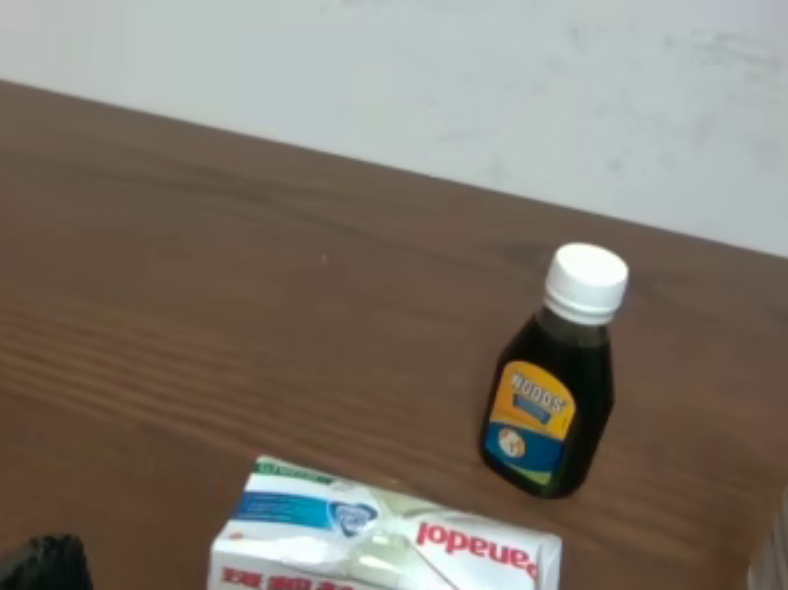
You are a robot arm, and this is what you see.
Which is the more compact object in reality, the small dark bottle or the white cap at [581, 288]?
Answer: the white cap
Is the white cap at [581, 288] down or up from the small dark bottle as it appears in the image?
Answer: up
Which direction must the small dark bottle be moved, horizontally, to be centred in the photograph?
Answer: left
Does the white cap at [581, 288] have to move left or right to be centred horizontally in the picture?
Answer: left
